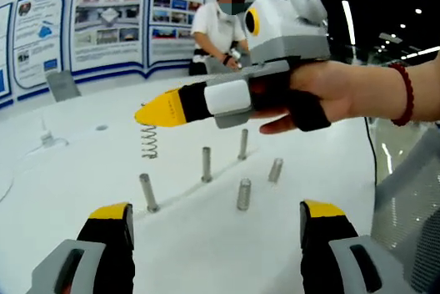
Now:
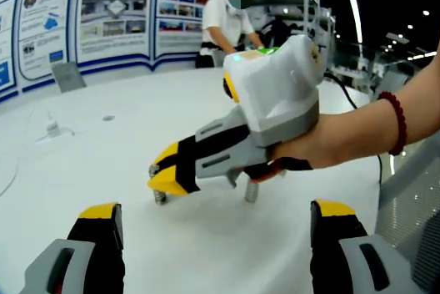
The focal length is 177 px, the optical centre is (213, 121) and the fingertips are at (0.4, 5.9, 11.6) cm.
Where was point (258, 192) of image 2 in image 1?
[249, 199]
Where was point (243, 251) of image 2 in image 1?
[239, 256]
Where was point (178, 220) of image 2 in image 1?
[172, 226]
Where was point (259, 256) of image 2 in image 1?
[257, 261]
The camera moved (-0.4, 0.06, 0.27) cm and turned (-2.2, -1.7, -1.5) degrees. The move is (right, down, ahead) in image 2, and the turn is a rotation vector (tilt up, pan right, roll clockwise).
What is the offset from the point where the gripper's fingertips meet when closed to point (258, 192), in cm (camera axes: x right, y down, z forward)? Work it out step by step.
Match in image 1: (249, 199)
Lens distortion: small
Without the rotation = (249, 199) rotated by (2.2, 1.7, 1.5) degrees = (252, 192)
Disparity in x = 252 - 258 = -6 px, too small to triangulate
Depth ≈ 22.6 cm
Right of the camera ≈ 6.3 cm
Down from the camera ≈ 9.9 cm
From the fingertips = (right, down, depth) - fingertips = (6.3, 9.9, 22.6) - (0.4, 5.9, 11.6) = (5.9, 4.0, 11.0) cm
Between the fingers? no
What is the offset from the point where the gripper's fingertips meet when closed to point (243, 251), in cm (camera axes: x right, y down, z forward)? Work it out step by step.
Match in image 1: (239, 256)
Lens distortion: too large to triangulate
Depth ≈ 14.7 cm
Right of the camera ≈ 3.2 cm
Down from the camera ≈ 13.7 cm
From the fingertips = (right, down, depth) - fingertips = (3.2, 13.7, 14.7) - (0.4, 5.9, 11.6) = (2.8, 7.8, 3.1) cm
Between the fingers? no
